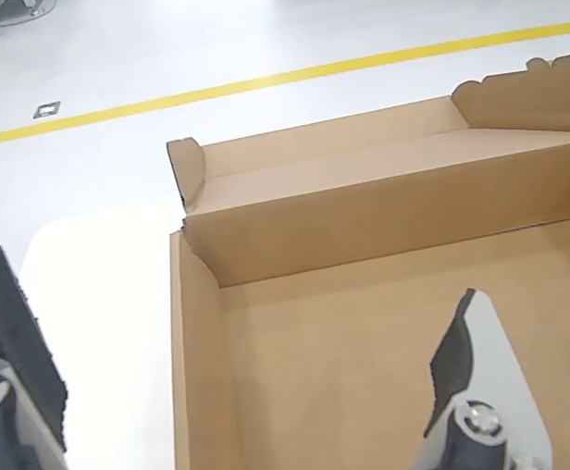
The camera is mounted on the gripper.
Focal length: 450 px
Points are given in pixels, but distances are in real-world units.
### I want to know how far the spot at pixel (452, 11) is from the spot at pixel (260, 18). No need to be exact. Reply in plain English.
From the spot at pixel (452, 11) to the spot at pixel (260, 18) it is 96 centimetres.

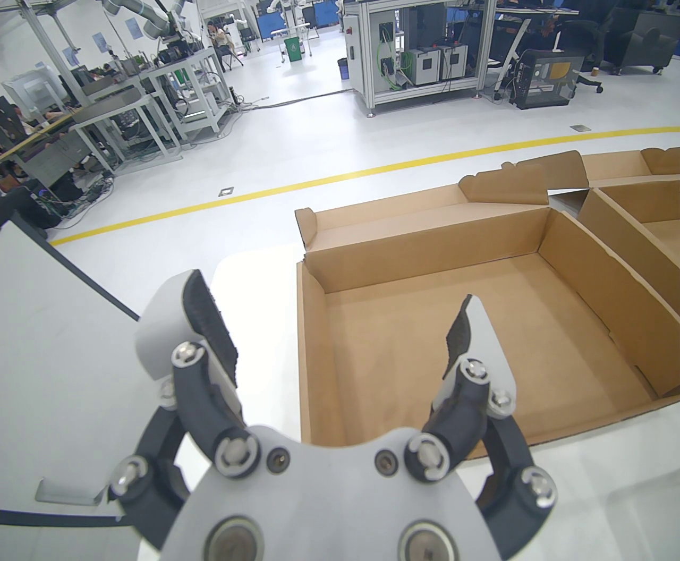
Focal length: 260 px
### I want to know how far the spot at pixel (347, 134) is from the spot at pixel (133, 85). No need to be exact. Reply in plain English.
From the spot at pixel (347, 134) to the spot at pixel (133, 85) it is 263 centimetres.

